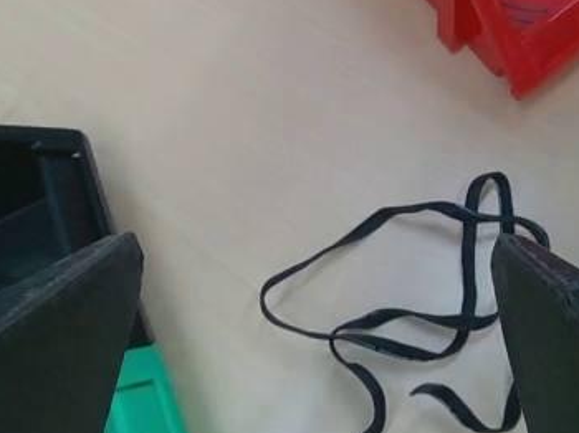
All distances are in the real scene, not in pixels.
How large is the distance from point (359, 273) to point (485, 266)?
60 mm

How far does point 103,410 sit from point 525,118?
0.850ft

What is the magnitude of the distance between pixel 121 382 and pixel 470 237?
16.9cm

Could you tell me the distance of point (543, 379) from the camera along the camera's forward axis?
0.117 m

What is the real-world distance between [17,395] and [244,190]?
247mm

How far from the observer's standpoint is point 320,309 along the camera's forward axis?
0.315 metres

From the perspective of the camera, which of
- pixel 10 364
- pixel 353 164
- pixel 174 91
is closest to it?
pixel 10 364

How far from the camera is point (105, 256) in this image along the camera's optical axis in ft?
0.442

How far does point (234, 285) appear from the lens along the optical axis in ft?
1.079

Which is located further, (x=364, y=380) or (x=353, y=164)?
(x=353, y=164)

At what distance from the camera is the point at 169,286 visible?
0.336 meters

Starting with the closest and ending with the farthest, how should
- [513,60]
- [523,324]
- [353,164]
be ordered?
[523,324] → [513,60] → [353,164]

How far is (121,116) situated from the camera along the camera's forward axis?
1.225 feet

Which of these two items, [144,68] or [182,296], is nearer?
[182,296]

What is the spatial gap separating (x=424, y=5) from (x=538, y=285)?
27.1cm

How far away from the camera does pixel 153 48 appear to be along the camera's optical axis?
383 mm

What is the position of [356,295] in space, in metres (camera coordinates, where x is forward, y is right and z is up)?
(0.314, 0.033, -0.038)

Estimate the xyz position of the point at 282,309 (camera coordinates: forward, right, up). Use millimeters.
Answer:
(320, -3, -45)

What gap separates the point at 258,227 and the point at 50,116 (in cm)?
14.7

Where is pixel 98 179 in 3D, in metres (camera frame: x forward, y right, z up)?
(0.333, -0.095, 0.019)

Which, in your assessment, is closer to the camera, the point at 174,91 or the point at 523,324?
the point at 523,324

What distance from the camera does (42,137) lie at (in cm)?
32.3

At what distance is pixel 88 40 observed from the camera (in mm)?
395
